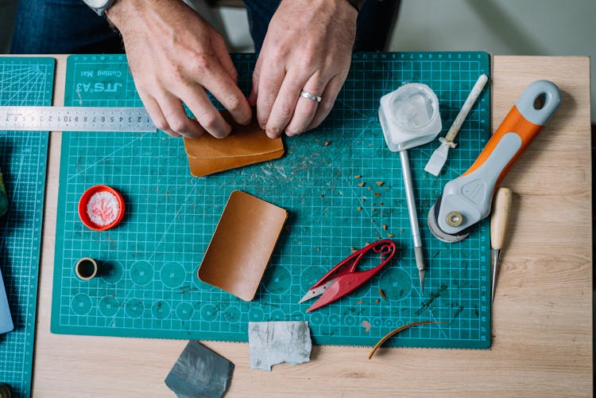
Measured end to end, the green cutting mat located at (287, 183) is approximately 45.2 centimetres.
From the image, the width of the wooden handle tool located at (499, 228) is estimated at 1.6 centimetres.
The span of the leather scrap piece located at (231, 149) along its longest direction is 9.8 centimetres.
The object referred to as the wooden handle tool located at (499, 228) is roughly 11.4 centimetres long.
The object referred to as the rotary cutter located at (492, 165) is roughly 19.1 centimetres long.
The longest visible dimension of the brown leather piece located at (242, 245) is 10.2 centimetres.
